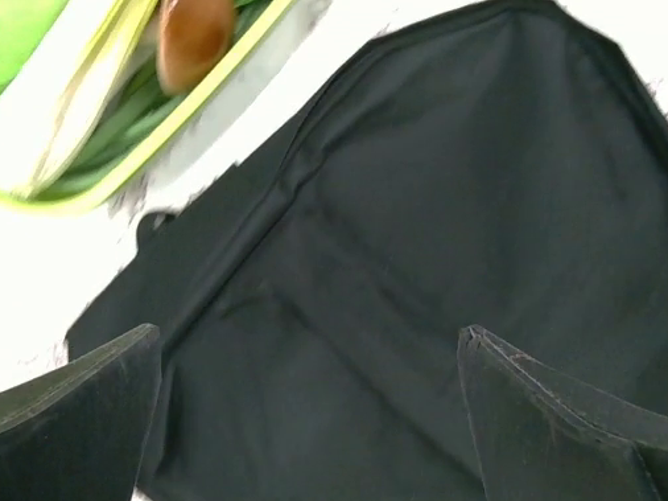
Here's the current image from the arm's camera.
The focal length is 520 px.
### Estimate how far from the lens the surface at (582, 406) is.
about 9cm

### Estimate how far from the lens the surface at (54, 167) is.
about 31cm

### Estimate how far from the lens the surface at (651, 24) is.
about 42cm

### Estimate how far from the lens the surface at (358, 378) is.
about 29cm

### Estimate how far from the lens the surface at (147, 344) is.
about 14cm

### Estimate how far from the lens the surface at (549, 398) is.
about 9cm

